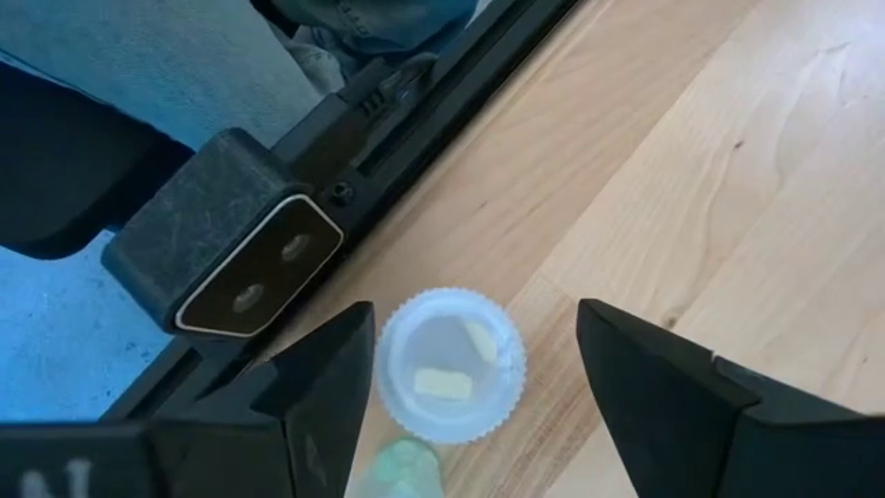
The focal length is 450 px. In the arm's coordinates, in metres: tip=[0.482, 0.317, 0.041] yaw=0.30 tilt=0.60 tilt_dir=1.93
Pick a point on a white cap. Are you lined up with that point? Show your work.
White cap: at (450, 358)
Going straight down, the gripper lands at: (484, 323)
Offset right in the image ≈ -0.008 m
Offset up in the image ≈ -0.009 m
Image right, in the arm's axes = (cos(yaw), sin(yaw)) = (cos(0.30), sin(0.30)) = (0.955, 0.296)
Image up, in the arm's axes = (-sin(yaw), cos(yaw)) = (-0.296, 0.955)
Move = offset right · image right + offset up · image up = -0.008 · (0.955, 0.296) + (-0.009) · (-0.296, 0.955) = (-0.005, -0.011) m
Target = tip + move = (0.482, 0.317) + (-0.005, -0.011) = (0.477, 0.306) m
Length of the move = √((-0.005)² + (-0.011)²) = 0.012 m
Lined up (within 0.02 m)? 0.012 < 0.02, so yes
